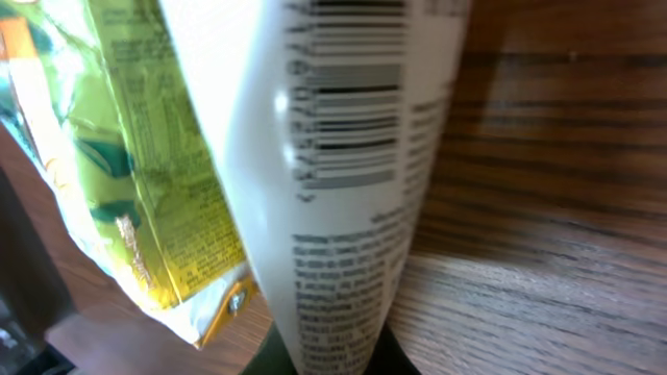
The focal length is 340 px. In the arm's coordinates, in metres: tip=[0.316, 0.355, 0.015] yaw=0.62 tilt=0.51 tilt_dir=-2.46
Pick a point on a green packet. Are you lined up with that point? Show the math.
Green packet: pixel (98, 118)
Going straight down, the gripper lands at: (366, 260)
Error right in the picture ≈ -0.057 m
Error up in the picture ≈ 0.051 m
Picture right, in the arm's axes = (cos(yaw), sin(yaw)) = (cos(0.62), sin(0.62)) = (0.814, 0.581)
Picture up, in the arm's axes = (-sin(yaw), cos(yaw)) = (-0.581, 0.814)
Move = error right * picture right + error up * picture up = -0.057 * (0.814, 0.581) + 0.051 * (-0.581, 0.814) = (-0.076, 0.008) m
Goal = tip + move = (0.316, 0.355) + (-0.076, 0.008) = (0.240, 0.363) m
Distance to move = sqrt((-0.076)^2 + 0.008^2) = 0.076 m
Lined up (within 0.02 m)? 0.076 >= 0.02, so no
